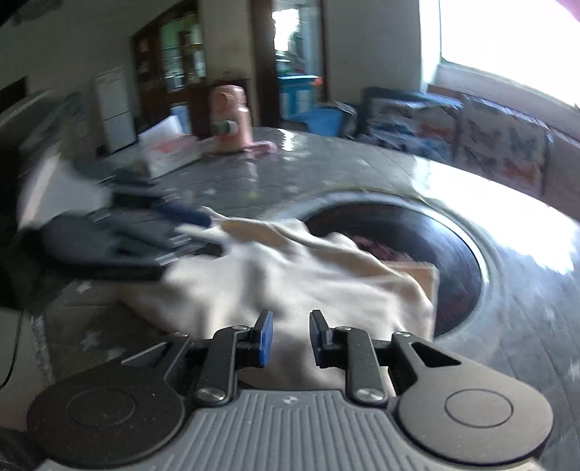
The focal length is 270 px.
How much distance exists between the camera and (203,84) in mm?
2264

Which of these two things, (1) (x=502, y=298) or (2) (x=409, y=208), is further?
(2) (x=409, y=208)

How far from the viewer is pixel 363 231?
0.314m

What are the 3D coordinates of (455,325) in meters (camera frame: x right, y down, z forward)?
(0.145, 0.065, 0.199)

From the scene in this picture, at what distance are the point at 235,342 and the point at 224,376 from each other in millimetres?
22

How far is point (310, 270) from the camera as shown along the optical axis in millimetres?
236

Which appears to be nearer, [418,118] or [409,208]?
[409,208]

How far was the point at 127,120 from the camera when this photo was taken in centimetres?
344.1

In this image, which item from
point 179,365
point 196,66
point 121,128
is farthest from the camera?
point 121,128

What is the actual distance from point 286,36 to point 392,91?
103.89 inches

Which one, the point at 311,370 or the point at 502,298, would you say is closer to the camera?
the point at 311,370

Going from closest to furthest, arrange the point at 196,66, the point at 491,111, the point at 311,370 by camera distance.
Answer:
the point at 311,370 < the point at 491,111 < the point at 196,66

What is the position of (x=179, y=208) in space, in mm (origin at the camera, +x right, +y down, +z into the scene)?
(-96, -37, 216)

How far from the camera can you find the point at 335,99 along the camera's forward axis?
196.2 centimetres

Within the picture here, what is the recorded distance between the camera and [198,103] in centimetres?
249.0

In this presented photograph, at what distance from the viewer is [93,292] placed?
0.246 metres

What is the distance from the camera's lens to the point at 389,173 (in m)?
0.443

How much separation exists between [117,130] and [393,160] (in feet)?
14.888

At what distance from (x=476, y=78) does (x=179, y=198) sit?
8.313 ft

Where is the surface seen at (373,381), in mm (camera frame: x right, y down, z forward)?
(21, 33, 61)

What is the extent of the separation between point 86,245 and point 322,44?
2376 millimetres

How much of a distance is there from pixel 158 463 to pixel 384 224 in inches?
13.06

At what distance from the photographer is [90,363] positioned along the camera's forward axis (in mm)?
177
